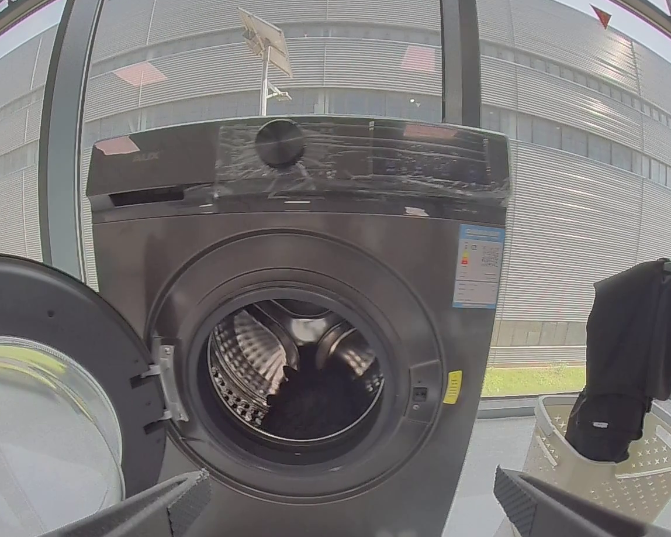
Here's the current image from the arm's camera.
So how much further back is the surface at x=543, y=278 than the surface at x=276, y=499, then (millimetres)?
562 mm.

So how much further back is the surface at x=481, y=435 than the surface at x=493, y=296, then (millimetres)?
551 mm.

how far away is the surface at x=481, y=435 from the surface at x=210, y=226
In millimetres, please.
1111 mm.

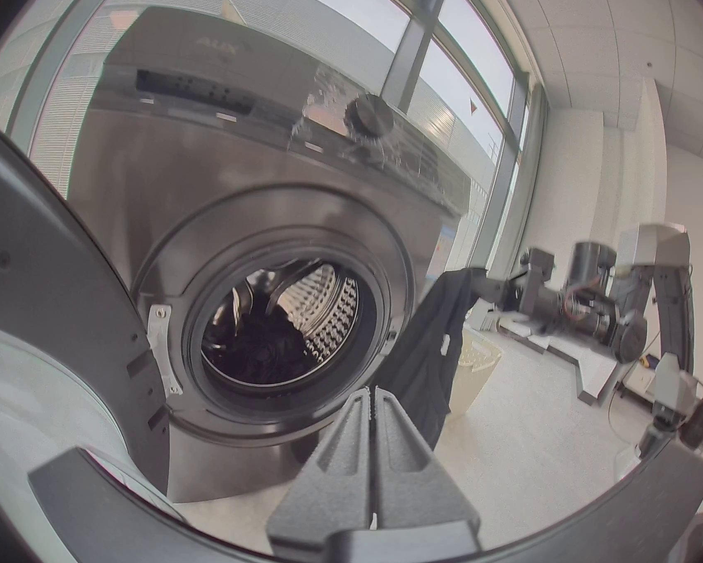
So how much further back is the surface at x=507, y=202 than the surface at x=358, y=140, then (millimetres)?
1439 mm.

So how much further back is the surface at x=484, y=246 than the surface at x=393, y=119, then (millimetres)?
1519 mm.

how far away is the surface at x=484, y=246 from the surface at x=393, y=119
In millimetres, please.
1931 mm.

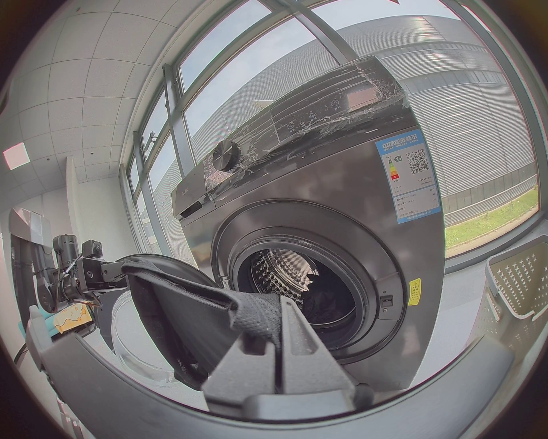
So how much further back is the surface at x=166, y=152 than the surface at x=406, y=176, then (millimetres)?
1453 mm.

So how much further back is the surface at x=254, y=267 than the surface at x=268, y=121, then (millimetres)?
216 mm.

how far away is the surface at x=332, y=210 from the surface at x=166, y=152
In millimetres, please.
2242 mm.

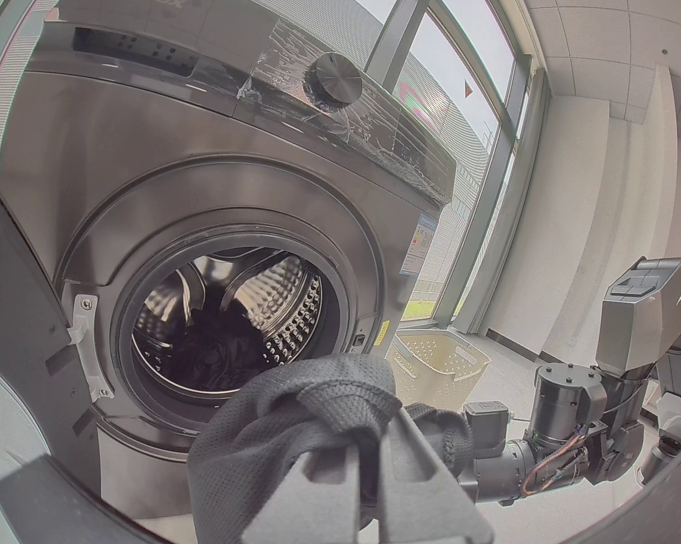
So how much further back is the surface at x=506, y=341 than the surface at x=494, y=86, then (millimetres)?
709 mm.

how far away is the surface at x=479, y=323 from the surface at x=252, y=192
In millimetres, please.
2365 mm.

